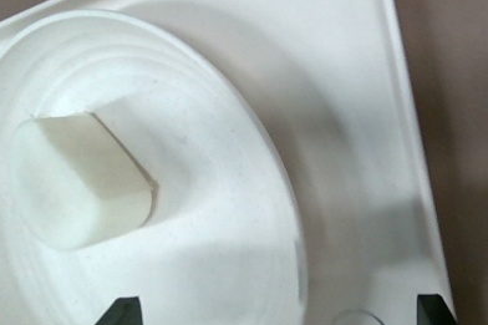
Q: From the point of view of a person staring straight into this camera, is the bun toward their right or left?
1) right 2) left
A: 1
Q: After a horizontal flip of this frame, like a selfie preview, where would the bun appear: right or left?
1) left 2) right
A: 2
